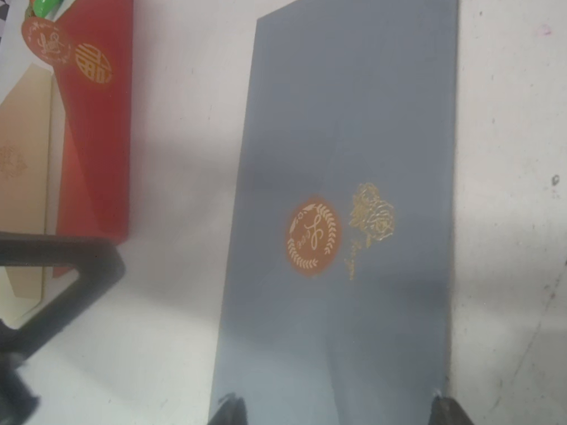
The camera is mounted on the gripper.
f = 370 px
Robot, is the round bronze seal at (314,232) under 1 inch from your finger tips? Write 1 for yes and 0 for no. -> 0
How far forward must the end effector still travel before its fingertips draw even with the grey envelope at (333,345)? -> About 1.5 inches.
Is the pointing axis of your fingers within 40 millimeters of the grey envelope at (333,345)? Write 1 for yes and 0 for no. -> 1
